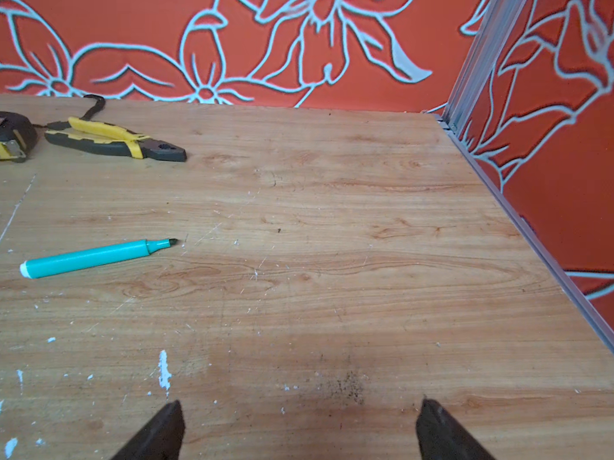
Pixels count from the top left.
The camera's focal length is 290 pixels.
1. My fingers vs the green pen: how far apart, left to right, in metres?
Roughly 0.182m to the left for the green pen.
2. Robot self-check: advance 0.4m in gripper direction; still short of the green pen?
No
